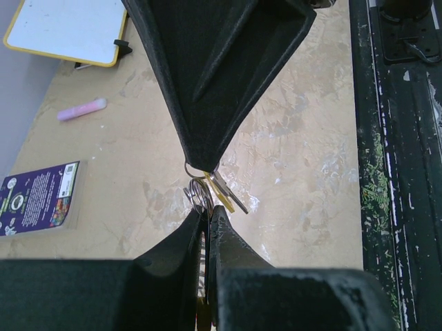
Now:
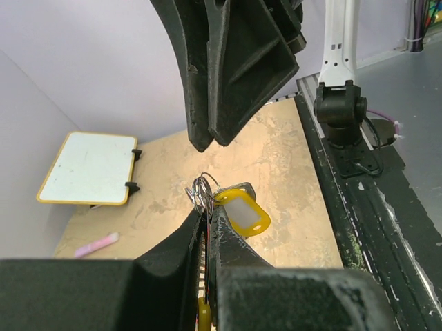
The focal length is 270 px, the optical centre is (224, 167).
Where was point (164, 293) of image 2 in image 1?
on the gripper
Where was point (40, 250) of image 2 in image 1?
[20, 108]
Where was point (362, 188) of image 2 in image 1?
[408, 79]
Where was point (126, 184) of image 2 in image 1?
[116, 42]
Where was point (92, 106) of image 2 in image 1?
out of view
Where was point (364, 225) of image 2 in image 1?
[397, 123]
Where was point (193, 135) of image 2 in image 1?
moved
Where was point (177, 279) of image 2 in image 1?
on the gripper
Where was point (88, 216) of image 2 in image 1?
[72, 78]
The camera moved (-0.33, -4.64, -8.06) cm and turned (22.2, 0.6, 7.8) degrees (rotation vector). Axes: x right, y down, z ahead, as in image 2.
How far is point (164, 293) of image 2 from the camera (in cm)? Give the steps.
Match in image 1: it moves with the camera, so can't triangulate
Depth ≈ 4.7 cm
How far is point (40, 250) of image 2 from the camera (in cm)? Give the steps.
Match in image 1: (20, 108)
Lens distortion: small
With the camera's turn undone = (20, 108) rotated by (-22.2, -0.6, -7.8) degrees = (14, 243)
Shift in x = 14 - 40 = -26 px
Pixels from centre = 14 - 224 = -210 px
Depth = (focal length * move right - pixels from centre * move ahead) / shift = (270 * (-0.33) - (-210) * (-8.06)) / (-26) = (-89.1 - 1692.6) / (-26) = -1781.7 / (-26) = 68.5 cm
